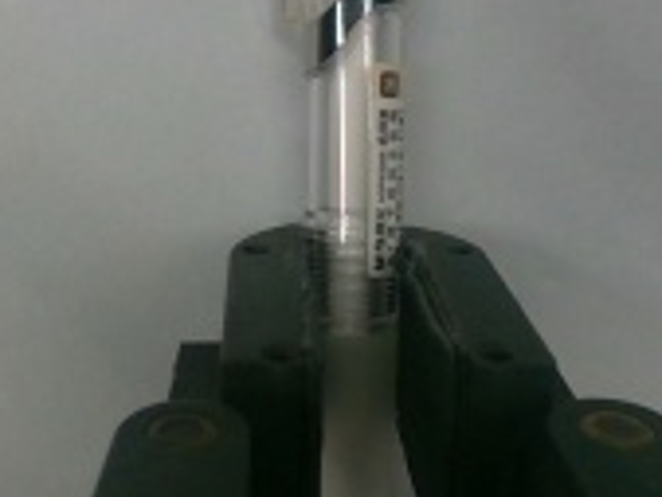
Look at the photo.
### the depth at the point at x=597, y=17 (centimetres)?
~11.1 centimetres

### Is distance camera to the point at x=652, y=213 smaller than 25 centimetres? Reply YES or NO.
YES

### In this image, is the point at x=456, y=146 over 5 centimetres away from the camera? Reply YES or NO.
YES

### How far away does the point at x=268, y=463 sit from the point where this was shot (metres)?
~0.078 metres

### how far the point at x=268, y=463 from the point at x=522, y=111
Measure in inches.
~2.4 inches

